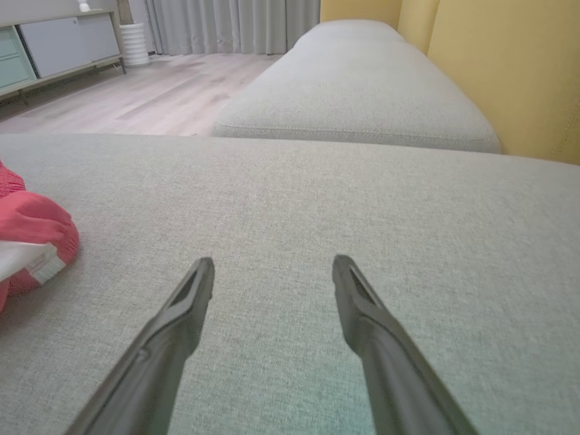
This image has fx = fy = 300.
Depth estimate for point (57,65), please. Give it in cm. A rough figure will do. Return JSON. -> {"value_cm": 200}
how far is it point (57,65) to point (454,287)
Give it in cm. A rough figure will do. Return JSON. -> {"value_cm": 274}
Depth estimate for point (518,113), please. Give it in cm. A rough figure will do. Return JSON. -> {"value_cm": 55}
